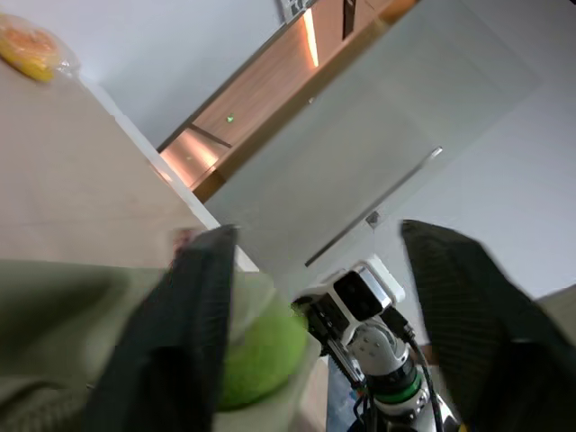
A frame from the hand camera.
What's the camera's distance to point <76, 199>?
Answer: ~15.7 in
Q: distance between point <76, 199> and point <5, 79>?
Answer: ~8.4 in
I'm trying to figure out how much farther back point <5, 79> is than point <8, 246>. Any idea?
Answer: ~7.3 in
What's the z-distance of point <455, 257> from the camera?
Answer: ~3.0 in
